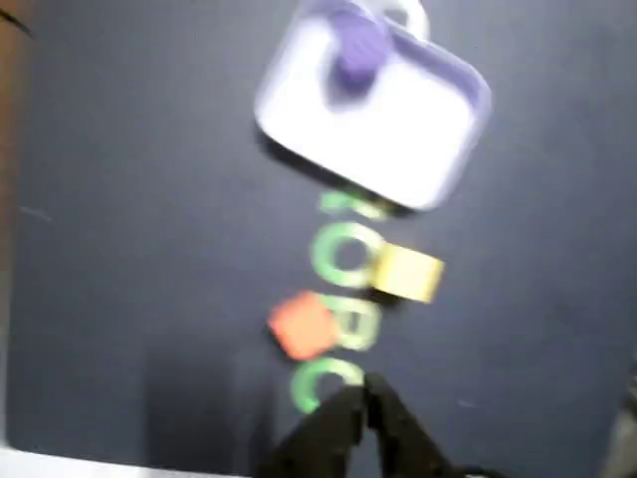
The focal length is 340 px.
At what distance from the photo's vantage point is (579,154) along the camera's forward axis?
21.7cm

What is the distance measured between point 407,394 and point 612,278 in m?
0.156

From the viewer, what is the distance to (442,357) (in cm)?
22.4

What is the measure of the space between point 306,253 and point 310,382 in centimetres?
8.3

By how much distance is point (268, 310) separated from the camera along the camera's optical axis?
0.211 metres

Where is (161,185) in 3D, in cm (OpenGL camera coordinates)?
(-8.8, 3.3, -19.7)

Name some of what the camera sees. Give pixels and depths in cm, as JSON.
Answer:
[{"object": "purple block", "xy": [357, 51], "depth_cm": 17.8}, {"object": "yellow block", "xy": [407, 274], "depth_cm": 18.4}, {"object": "tray", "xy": [398, 139], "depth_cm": 20.4}, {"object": "orange block", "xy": [301, 327], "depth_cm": 18.8}]

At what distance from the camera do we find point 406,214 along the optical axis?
0.689ft

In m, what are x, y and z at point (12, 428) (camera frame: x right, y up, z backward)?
(-0.188, -0.114, -0.207)

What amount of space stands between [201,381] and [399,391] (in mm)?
125

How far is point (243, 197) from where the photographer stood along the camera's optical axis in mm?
202

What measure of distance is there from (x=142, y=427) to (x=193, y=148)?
173 millimetres

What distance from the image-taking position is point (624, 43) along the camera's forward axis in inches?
8.37

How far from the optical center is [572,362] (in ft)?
0.764

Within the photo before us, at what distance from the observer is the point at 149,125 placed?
7.55 inches
